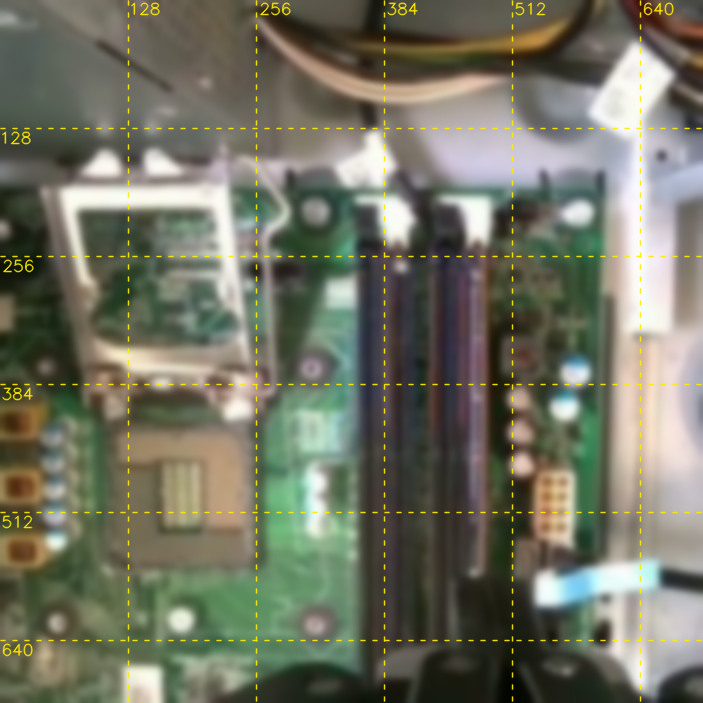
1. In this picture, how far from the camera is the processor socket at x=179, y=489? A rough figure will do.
235 mm.
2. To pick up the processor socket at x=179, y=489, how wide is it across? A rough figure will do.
41 mm.
